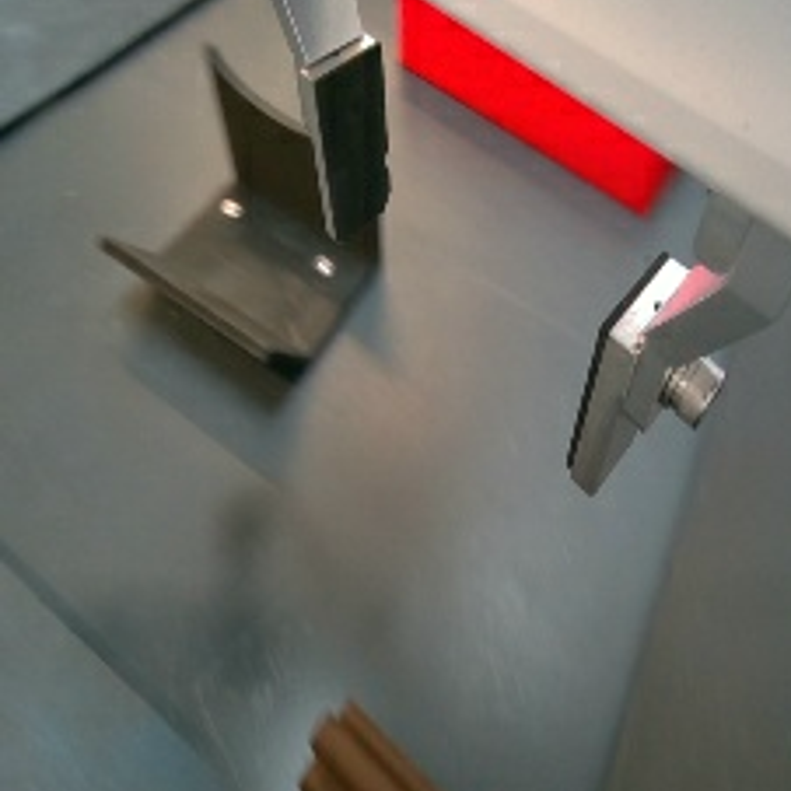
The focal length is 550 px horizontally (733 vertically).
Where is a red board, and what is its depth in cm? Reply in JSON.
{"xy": [435, 47], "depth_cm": 42.8}
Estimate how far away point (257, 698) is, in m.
0.234
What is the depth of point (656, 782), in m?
0.204
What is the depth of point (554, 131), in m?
0.397
